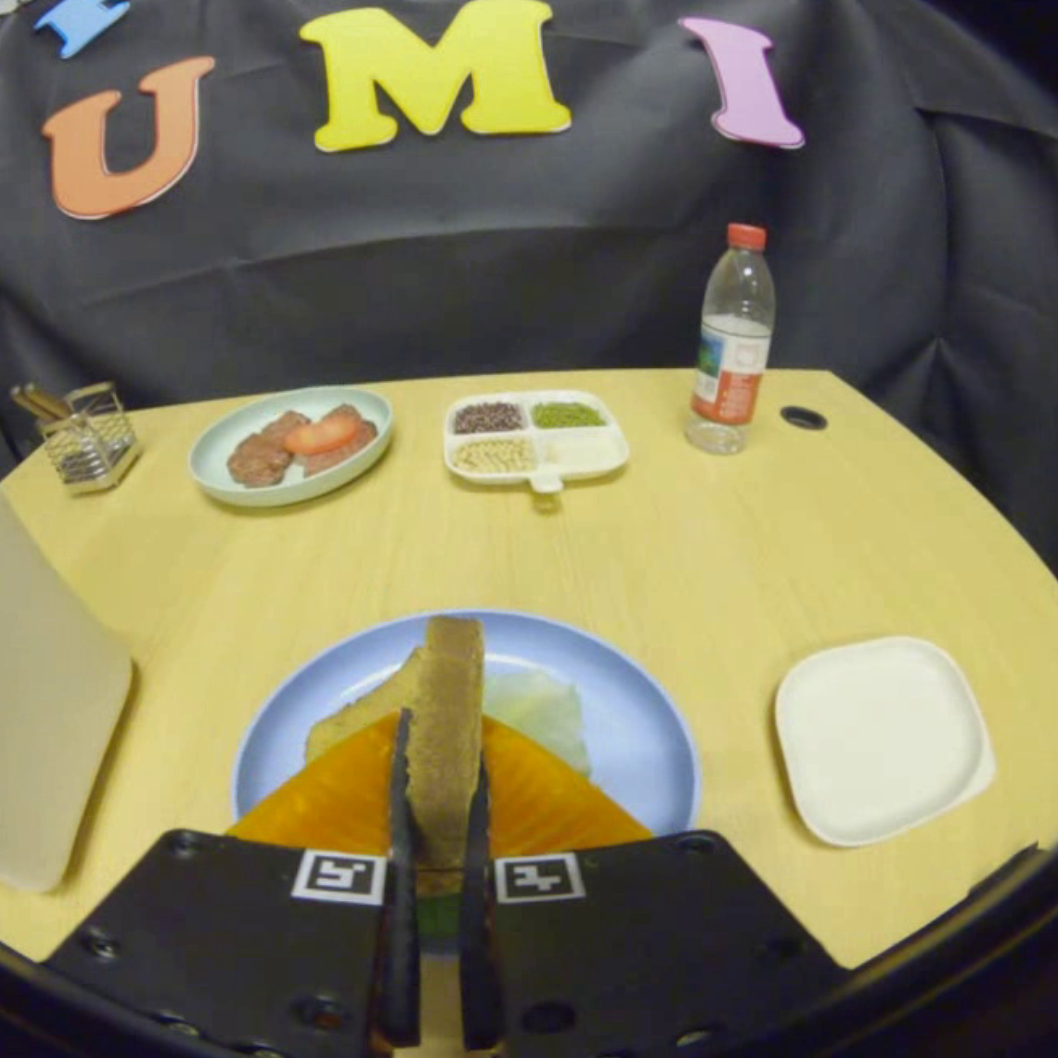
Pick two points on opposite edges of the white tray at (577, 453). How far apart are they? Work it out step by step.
True span ≈ 16.7 cm
Edges: (443, 441), (625, 441)
Span in pixels = 625 − 443 = 182 px
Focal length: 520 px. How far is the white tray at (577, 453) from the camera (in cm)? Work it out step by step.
Distance = focal length × true span / span in pixels = 520 × 16.7 / 182 = 47.7 cm
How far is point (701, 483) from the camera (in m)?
0.416
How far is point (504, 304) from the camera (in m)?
0.693
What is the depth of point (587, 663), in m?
0.242
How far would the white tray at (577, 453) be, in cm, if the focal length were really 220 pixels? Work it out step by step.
Distance = focal length × true span / span in pixels = 220 × 16.7 / 182 = 20.2 cm
